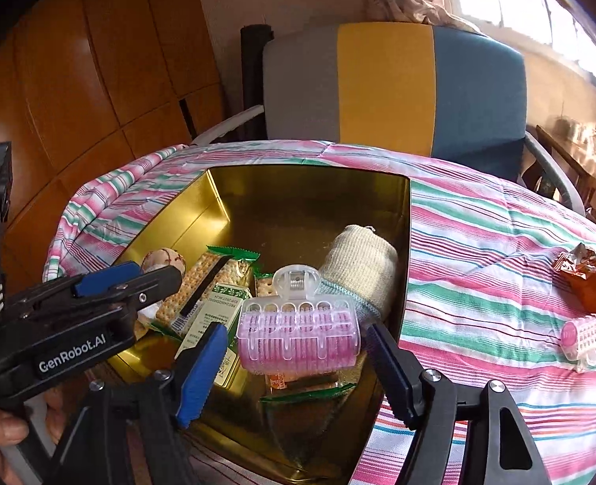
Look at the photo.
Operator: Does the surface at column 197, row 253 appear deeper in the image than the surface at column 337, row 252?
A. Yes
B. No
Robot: A.
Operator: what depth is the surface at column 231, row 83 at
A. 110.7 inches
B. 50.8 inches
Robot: B.
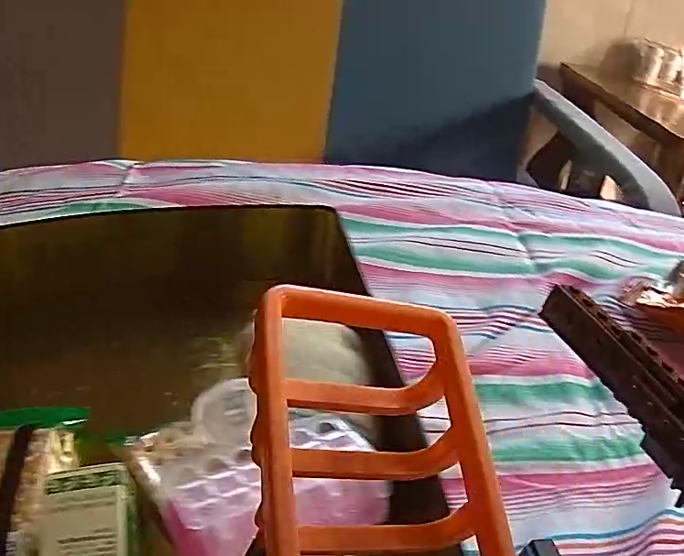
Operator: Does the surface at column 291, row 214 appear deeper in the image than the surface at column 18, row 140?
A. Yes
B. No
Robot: B.
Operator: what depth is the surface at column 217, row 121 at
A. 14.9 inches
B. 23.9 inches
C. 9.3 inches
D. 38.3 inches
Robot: D.
